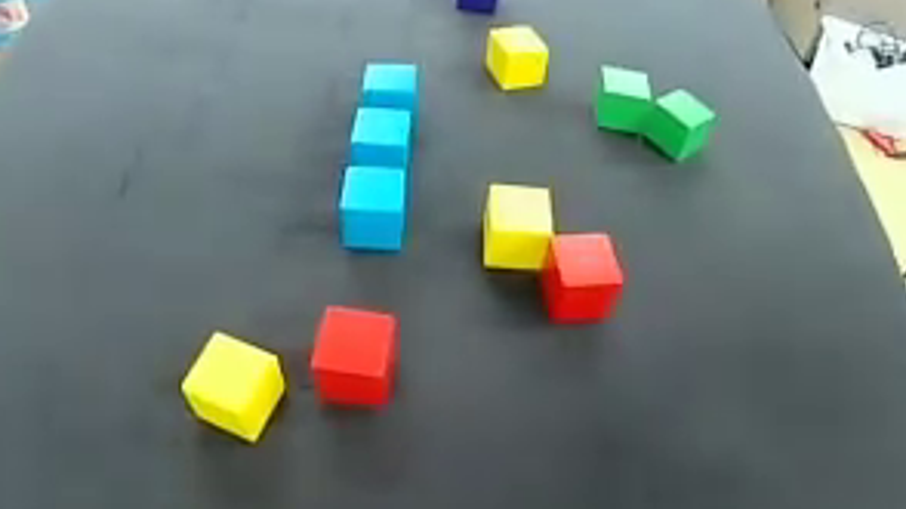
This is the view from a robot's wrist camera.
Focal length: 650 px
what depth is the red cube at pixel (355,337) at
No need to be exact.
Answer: 270 millimetres
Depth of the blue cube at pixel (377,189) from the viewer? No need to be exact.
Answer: 316 millimetres
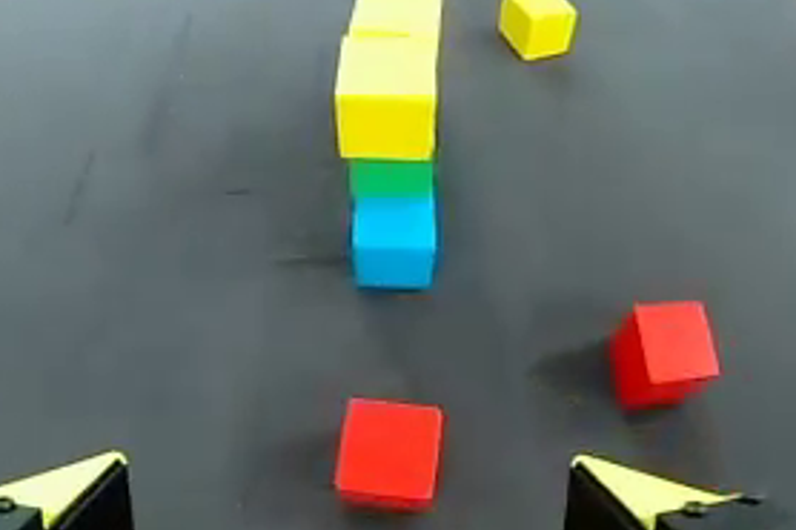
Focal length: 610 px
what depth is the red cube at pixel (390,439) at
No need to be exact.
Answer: 181 millimetres
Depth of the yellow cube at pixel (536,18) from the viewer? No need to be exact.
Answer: 289 millimetres
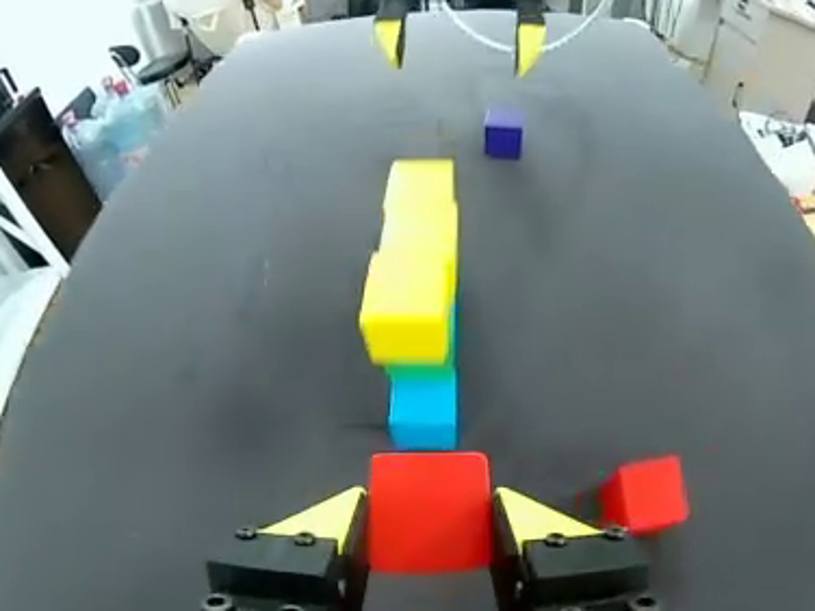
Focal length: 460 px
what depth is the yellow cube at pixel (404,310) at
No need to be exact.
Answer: 164 millimetres
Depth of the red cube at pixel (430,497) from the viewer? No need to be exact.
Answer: 106 millimetres
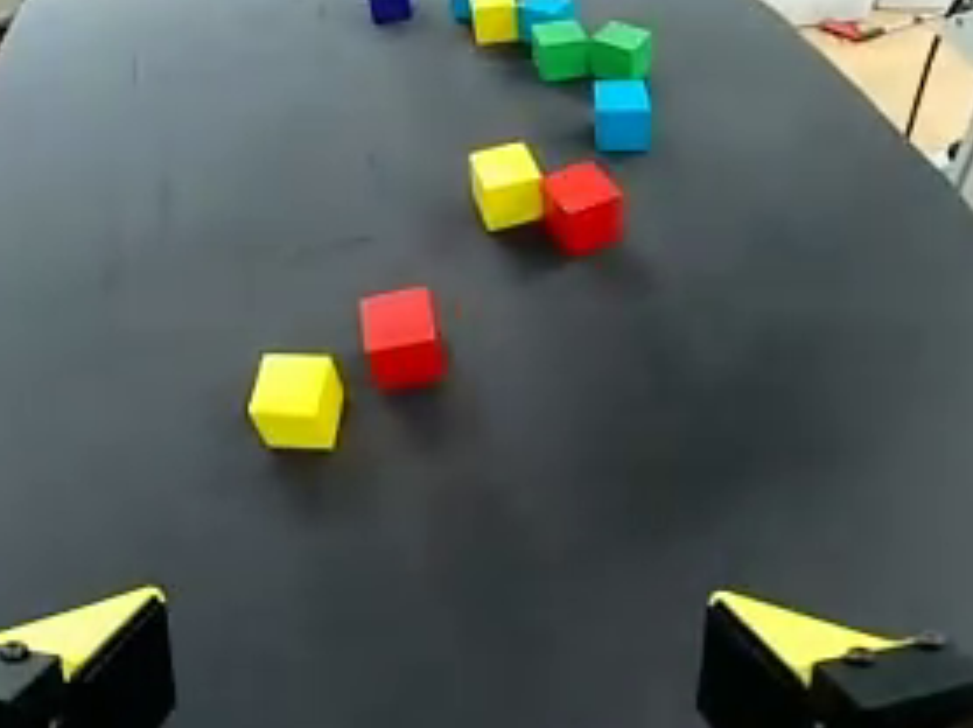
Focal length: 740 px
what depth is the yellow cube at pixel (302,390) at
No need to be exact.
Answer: 302 millimetres
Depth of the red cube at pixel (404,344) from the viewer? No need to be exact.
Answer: 310 millimetres
